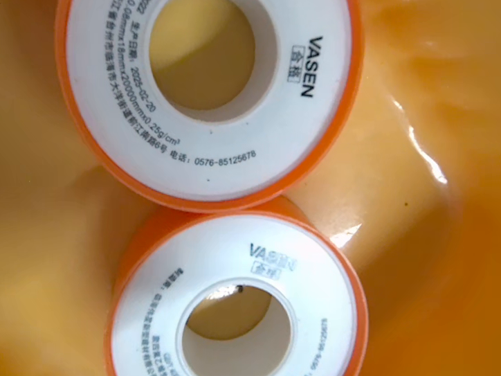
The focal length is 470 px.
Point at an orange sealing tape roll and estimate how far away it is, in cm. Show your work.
Pixel: (194, 260)
Edge pixels: (105, 344), (366, 319)
Span in pixels = sqrt((366 - 105)**2 + (344 - 319)**2) = 262 px
Actual span ~ 7.0 cm
Distance = focal length * actual span / span in pixels = 470 * 7.0 / 262 = 12.6 cm
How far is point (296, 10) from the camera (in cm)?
10.4
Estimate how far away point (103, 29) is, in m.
0.101
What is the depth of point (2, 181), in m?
0.127
